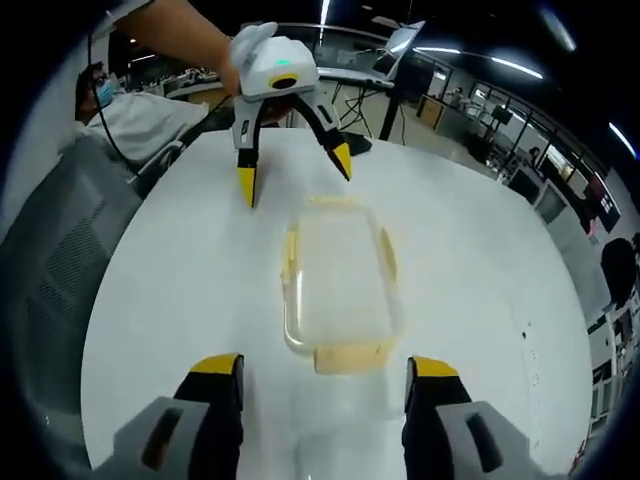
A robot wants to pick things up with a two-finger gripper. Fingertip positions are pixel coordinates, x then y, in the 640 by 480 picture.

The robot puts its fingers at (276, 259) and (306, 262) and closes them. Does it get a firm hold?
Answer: Yes

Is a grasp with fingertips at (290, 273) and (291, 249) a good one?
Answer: No

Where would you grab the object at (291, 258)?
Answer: [[274, 253], [307, 255]]

